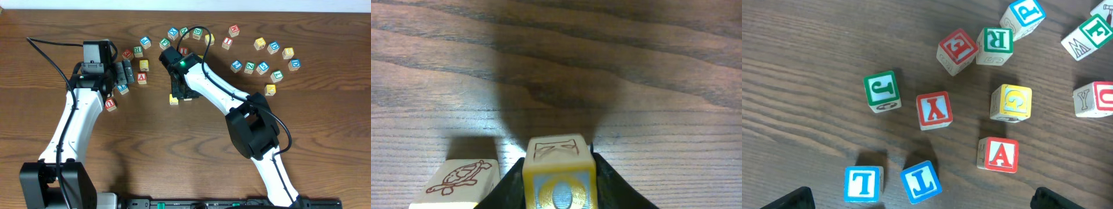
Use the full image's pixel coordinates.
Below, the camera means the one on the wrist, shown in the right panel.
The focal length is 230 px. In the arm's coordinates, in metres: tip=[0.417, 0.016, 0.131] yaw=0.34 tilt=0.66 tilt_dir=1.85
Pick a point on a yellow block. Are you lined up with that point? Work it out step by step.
Yellow block: pixel (1011, 103)
Going straight down, the gripper lands at: (913, 183)
Gap right in the picture ~ 0.092 m
Gap up in the picture ~ 0.075 m
Picture right, in the arm's axes = (cos(yaw), sin(yaw)) = (cos(0.34), sin(0.34)) = (0.943, 0.333)
Picture up, in the arm's axes = (-sin(yaw), cos(yaw)) = (-0.333, 0.943)
Move = gap right * picture right + gap up * picture up = 0.092 * (0.943, 0.333) + 0.075 * (-0.333, 0.943) = (0.062, 0.101) m
Goal = tip + move = (0.417, 0.016) + (0.062, 0.101) = (0.479, 0.117) m
Distance to move = sqrt(0.062**2 + 0.101**2) = 0.119 m
Lined up (within 0.02 m)? 0.119 >= 0.02, so no
